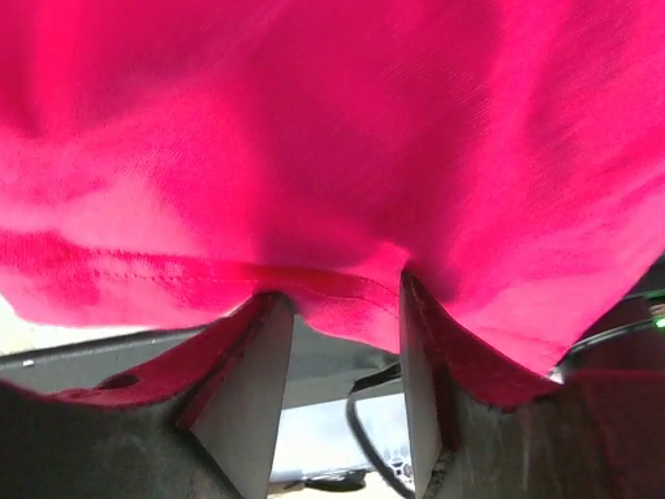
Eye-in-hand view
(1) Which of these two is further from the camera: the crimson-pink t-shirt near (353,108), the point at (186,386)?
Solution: the crimson-pink t-shirt near (353,108)
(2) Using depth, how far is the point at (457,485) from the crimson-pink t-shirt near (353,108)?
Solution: 2.5 inches
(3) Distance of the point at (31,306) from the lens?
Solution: 5.1 inches
